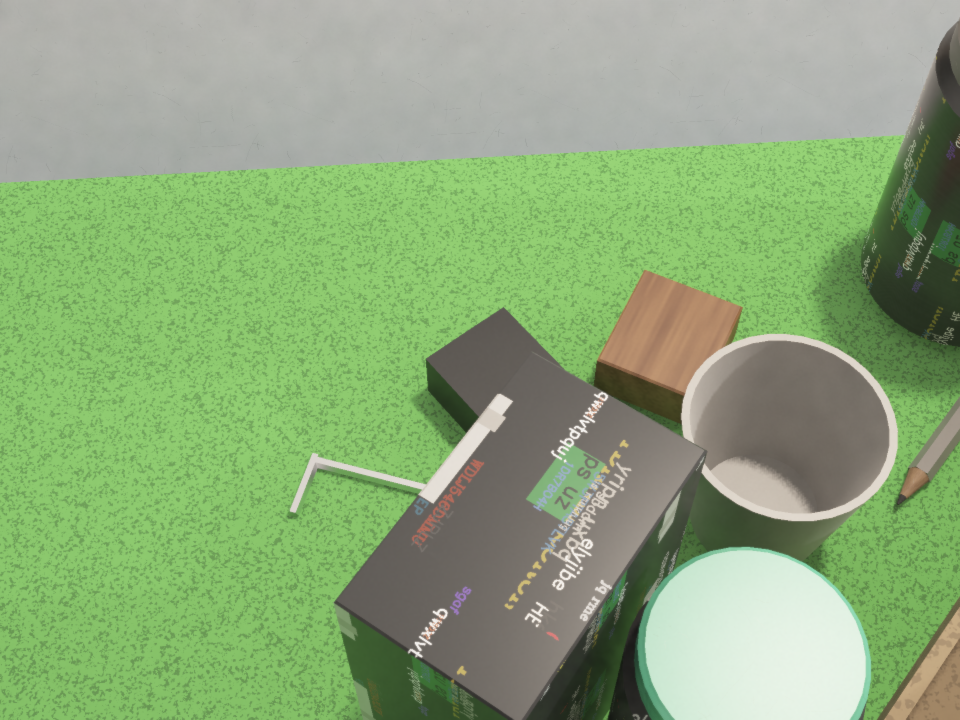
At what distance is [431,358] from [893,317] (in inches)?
8.31

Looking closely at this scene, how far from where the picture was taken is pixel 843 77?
3.298 ft

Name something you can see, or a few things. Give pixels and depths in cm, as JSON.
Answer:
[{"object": "hex key", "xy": [348, 471], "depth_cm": 58.1}]

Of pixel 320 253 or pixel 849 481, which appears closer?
pixel 849 481

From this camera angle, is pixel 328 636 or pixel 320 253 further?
pixel 320 253

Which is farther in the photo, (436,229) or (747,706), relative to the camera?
(436,229)

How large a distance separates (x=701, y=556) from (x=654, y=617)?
0.084 ft

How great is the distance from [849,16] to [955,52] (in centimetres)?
46.1

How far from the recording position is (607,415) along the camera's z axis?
1.361 feet

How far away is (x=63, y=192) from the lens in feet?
2.194

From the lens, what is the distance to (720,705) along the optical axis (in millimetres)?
390

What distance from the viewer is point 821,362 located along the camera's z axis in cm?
53.3

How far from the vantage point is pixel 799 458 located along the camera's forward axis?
22.62 inches

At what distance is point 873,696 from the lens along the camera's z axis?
0.532m

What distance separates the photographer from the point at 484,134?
1033 mm

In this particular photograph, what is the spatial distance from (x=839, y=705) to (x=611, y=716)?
90 mm

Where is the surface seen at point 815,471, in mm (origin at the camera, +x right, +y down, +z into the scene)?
(140, 46, 569)

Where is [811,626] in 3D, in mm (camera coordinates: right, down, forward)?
(98, 78, 402)
